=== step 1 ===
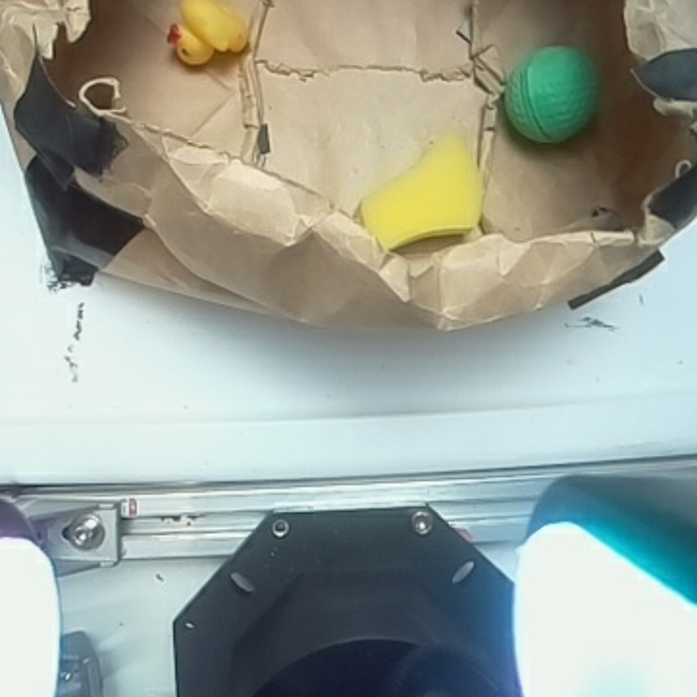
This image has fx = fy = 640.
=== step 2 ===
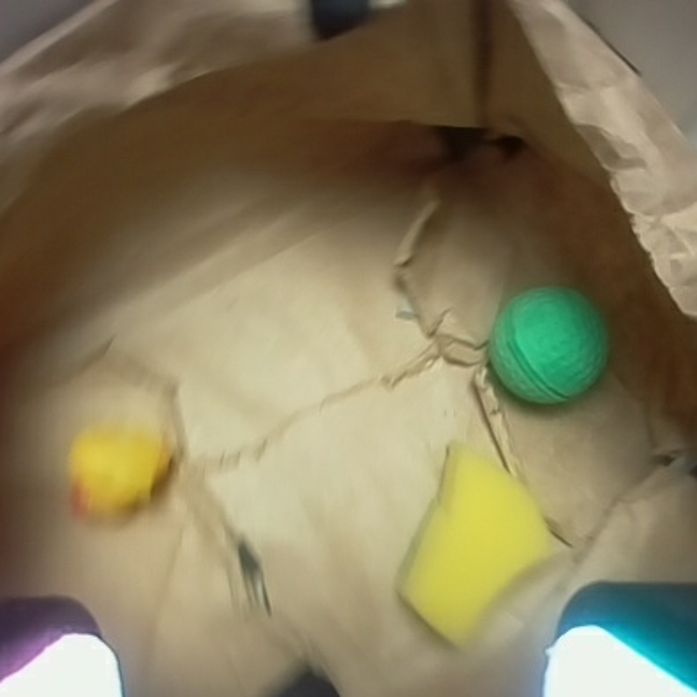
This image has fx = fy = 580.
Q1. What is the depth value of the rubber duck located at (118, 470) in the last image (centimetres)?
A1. 20.5 centimeters or so.

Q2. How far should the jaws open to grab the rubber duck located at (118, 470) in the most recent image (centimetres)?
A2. Close to 3.7 centimeters.

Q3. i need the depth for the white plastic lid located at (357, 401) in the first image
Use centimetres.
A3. Around 28.6 centimeters.

